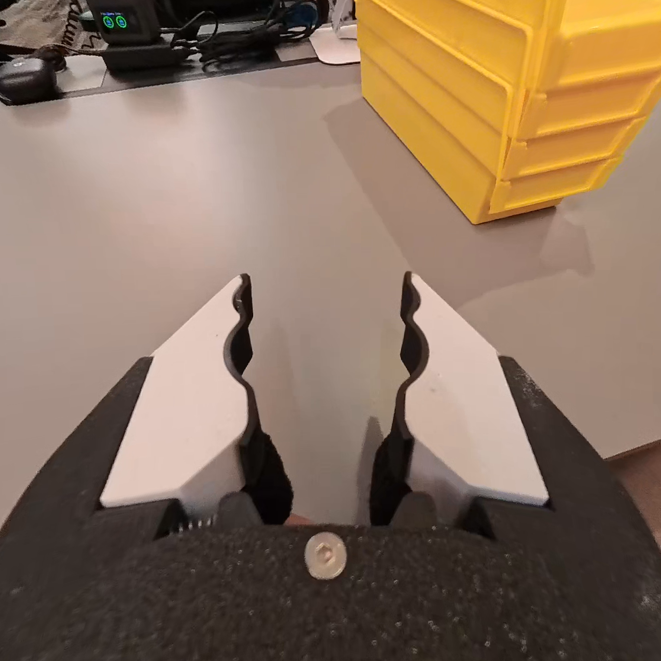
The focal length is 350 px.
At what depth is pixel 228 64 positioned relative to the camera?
1.643ft

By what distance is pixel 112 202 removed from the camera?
31.4cm

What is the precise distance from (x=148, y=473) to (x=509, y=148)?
24.0 cm

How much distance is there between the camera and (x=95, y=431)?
7.3 cm

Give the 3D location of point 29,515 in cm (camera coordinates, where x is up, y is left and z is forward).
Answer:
(-3.1, 5.0, 5.9)

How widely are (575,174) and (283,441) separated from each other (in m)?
0.26

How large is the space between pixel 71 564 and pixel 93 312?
0.23 meters

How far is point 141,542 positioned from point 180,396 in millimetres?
31

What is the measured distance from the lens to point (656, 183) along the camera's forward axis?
29.8 cm

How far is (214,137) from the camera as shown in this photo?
374mm

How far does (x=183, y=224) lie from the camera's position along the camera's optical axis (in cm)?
29.2

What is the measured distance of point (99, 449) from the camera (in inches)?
2.74

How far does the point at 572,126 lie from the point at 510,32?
0.215 feet

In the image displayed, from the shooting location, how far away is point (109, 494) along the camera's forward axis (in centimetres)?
6.3

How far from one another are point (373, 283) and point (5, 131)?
0.49 meters

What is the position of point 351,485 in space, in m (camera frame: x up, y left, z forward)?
(-0.075, -0.010, 0.173)

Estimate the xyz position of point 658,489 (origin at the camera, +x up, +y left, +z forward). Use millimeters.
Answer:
(-81, -168, 182)

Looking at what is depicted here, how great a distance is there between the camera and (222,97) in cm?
43.3
